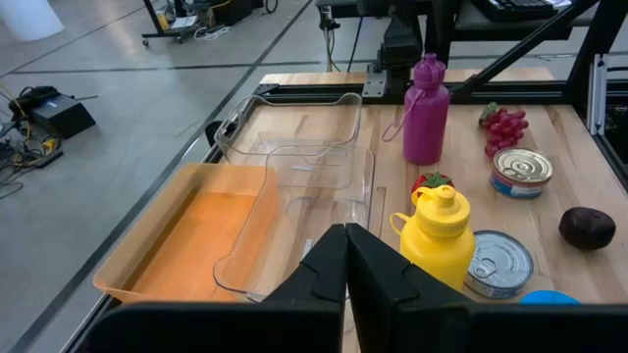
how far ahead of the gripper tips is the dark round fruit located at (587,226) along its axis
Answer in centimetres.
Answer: 26.2 cm.
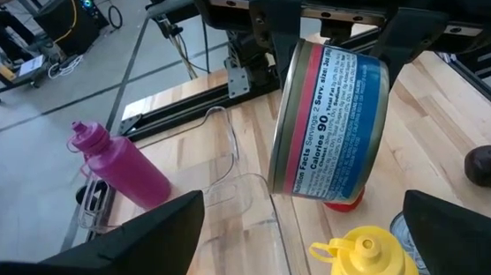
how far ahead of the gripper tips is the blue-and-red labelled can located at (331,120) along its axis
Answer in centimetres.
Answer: 2.2 cm.
